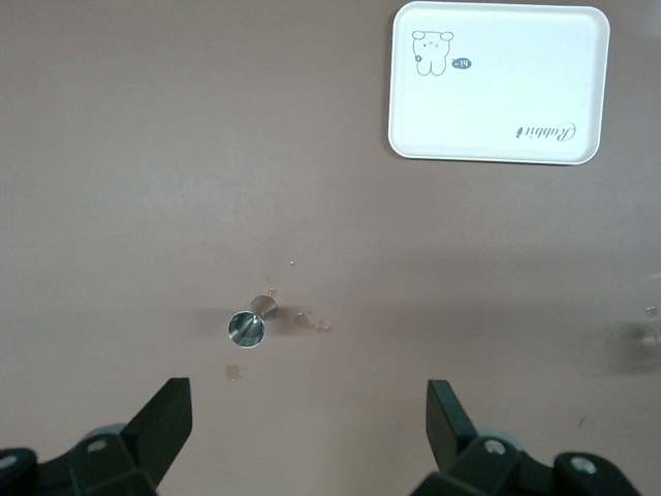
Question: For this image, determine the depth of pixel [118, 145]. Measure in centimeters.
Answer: about 59.9 cm

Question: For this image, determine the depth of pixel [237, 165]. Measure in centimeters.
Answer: about 59.9 cm

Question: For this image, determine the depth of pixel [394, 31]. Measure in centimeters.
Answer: about 57.5 cm

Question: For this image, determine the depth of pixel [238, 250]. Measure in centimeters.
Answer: about 61.0 cm

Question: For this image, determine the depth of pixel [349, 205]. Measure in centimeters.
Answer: about 60.1 cm

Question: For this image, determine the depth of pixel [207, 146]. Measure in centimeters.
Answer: about 59.7 cm

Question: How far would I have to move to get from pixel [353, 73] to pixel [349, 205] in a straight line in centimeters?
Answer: about 19.2 cm

